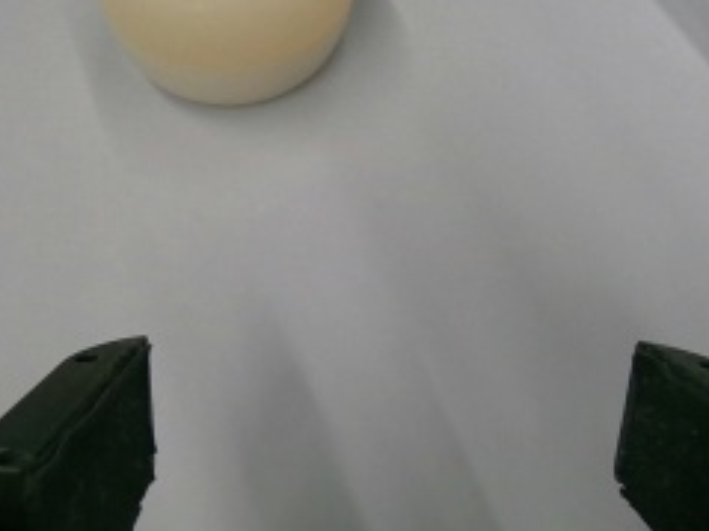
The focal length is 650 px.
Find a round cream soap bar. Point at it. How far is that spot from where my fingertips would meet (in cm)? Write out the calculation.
Where the fingertips would meet: pixel (372, 375), depth: about 11.2 cm
Round cream soap bar: pixel (223, 19), depth: about 14.2 cm
Forward = object depth - fingertip depth = 14.2 - 11.2 = 3.0 cm
Right of the fingertips: about -3.0 cm
Down from the fingertips: about -7.7 cm
Total distance = sqrt(forward^2 + right^2 + down^2) = sqrt(3.0^2 + (-3.0)^2 + (-7.7)^2) = 8.8 cm
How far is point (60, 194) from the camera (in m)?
0.164
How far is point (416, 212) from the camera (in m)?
0.157
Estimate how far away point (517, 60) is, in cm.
17.0
